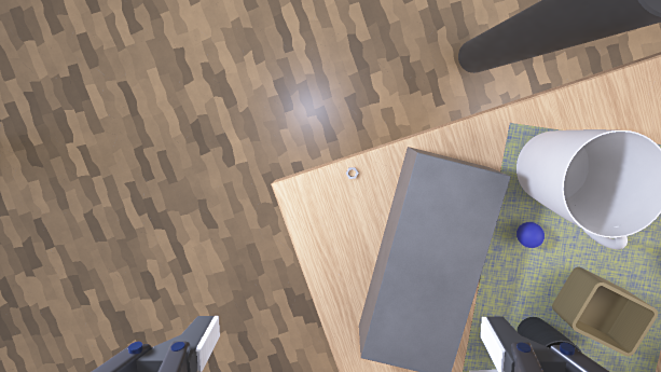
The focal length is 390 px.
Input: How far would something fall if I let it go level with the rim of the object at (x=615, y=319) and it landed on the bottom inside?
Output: 0.04 m
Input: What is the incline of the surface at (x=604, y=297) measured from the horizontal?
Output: 0°
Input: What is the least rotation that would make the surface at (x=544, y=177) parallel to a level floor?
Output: 87°
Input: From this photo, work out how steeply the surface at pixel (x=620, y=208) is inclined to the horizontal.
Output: 87°
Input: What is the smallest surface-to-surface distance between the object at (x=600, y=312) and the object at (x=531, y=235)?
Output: 0.06 m
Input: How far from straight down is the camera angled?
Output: 11°
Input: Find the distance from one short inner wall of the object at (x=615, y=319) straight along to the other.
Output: 0.07 m
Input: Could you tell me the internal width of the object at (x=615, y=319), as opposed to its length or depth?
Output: 0.06 m
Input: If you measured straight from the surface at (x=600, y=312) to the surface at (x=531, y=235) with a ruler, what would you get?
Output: 0.15 m
